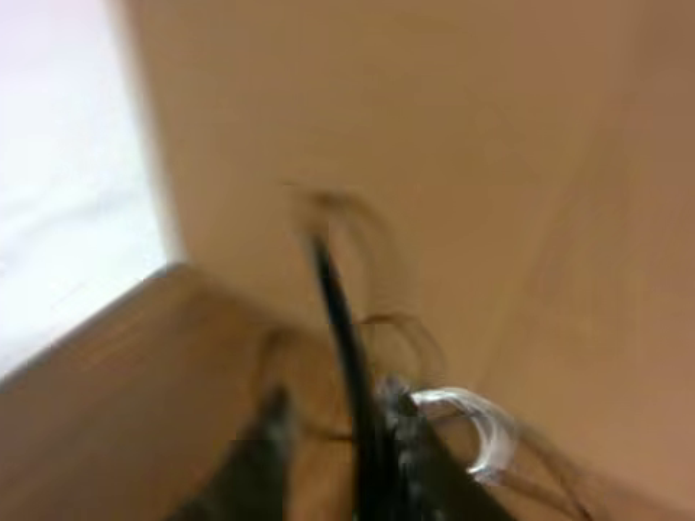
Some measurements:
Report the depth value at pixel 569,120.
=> That's 0.291 m.
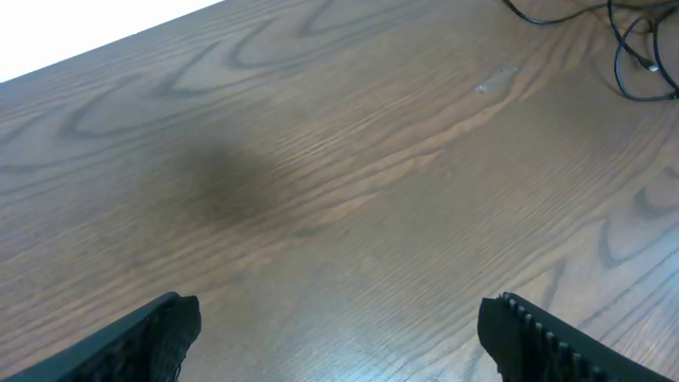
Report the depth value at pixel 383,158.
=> That's 0.413 m.
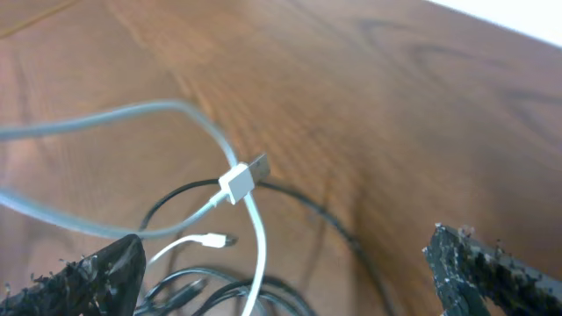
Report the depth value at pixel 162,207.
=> That's 0.287 m.
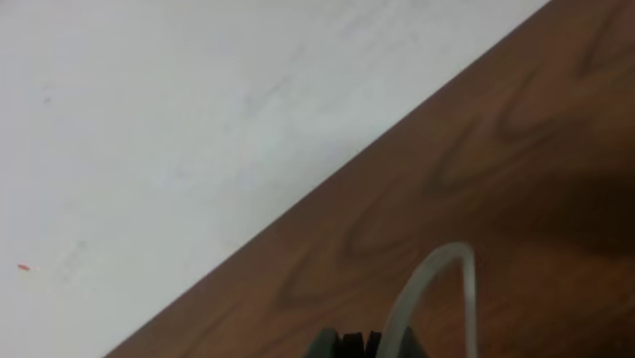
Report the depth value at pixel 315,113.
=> That's 0.554 m.
